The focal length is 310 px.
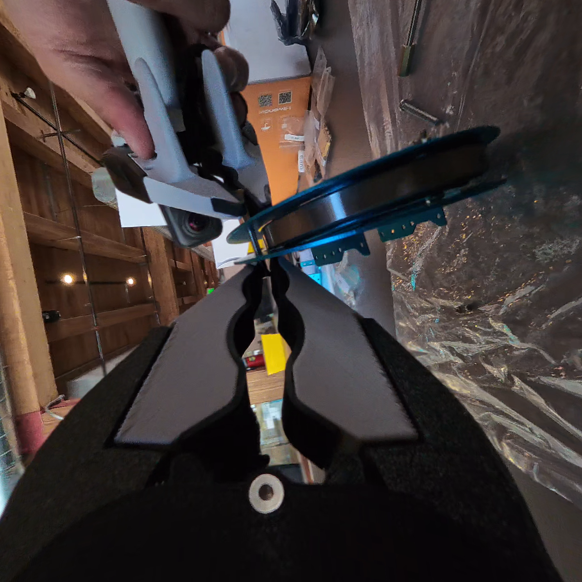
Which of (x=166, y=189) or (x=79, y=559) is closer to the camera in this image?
(x=79, y=559)

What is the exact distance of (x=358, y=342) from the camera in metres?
0.089

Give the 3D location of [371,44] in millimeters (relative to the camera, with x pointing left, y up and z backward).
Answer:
(-54, 171, -221)

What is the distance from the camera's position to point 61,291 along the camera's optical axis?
4069 millimetres

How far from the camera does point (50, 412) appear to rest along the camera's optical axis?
2469mm

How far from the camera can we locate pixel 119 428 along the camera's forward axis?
0.207 ft

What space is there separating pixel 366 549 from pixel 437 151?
0.102 metres

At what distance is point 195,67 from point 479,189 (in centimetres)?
14.9

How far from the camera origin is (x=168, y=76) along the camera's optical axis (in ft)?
0.535

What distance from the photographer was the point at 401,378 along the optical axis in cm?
7.9

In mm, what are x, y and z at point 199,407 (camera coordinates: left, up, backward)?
(21, -26, -68)

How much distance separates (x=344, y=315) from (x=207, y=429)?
5.3 cm

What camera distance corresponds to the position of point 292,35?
33.5 centimetres

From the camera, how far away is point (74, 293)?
4.407 m

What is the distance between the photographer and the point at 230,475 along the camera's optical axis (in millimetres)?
138

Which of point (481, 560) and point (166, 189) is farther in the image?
point (166, 189)

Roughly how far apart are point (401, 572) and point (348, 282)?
0.321 meters

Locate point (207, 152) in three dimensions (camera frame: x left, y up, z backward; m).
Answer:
(0.048, 0.078, -0.174)

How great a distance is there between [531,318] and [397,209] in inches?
3.25

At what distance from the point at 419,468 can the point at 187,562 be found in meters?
0.043
